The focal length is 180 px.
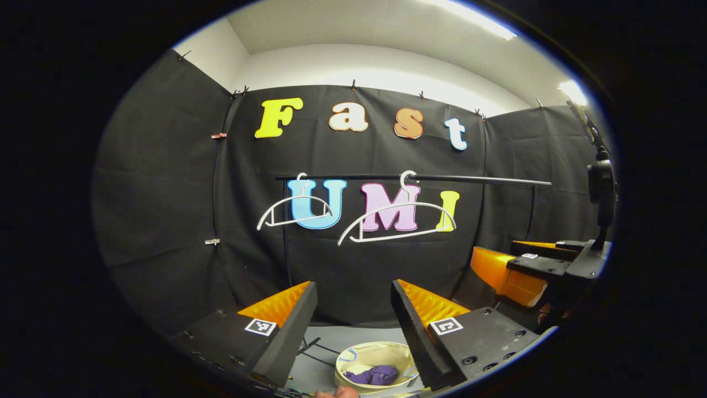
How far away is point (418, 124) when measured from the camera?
1.014m

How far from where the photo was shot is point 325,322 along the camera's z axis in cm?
102.7

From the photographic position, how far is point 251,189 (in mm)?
922

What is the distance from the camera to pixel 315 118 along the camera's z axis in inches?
37.28

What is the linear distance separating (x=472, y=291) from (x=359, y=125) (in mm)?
1628

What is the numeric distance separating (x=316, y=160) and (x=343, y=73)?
0.870 metres

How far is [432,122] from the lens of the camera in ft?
3.337

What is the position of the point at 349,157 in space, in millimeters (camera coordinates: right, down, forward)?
(-20, -294, 998)

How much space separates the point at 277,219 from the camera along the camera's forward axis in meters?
0.913

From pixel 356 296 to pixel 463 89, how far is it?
2113mm

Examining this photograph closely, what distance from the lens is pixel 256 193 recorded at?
931 mm

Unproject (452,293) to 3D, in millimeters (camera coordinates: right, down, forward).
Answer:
(812, 848, 1092)

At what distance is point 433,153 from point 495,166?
480 mm

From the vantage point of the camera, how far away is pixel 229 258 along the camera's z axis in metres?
0.886

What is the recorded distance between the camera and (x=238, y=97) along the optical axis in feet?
2.767

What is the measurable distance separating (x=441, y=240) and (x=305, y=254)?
833 millimetres

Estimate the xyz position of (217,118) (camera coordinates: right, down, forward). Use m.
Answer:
(-0.869, -0.609, 0.760)

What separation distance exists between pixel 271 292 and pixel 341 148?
3.844 ft
